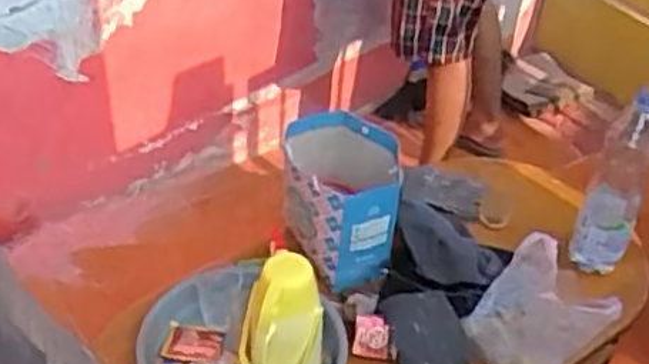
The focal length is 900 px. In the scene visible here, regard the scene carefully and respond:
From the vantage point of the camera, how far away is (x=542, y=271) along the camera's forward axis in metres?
1.313

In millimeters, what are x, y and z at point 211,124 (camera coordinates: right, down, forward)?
(-254, -129, 2017)

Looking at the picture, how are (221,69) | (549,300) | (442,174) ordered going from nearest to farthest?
(549,300)
(442,174)
(221,69)

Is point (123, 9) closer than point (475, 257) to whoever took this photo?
No

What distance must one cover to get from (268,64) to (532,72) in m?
0.809

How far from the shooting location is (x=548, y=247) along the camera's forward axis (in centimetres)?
133.2

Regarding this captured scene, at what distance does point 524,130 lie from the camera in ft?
7.750

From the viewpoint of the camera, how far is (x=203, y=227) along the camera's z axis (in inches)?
84.58

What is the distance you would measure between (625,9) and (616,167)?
1.090 meters

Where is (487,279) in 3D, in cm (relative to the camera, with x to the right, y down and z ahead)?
(24.0, 14.4, 133.2)

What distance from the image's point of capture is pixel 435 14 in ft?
5.604

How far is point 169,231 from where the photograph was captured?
212.1cm

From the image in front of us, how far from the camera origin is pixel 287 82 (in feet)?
6.941

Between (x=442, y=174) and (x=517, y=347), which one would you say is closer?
(x=517, y=347)

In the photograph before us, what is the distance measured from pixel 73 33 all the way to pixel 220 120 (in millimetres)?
445

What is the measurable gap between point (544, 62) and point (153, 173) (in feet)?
3.705

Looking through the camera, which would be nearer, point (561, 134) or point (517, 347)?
point (517, 347)

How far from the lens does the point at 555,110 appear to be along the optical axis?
2363 mm

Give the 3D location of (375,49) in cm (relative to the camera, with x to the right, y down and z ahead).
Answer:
(12.3, -31.8, 216.4)

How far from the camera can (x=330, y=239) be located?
1.297 meters

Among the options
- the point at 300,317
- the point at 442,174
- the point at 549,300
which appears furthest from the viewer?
the point at 442,174

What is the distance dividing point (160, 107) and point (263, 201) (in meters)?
0.385

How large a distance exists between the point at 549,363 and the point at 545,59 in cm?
139.2
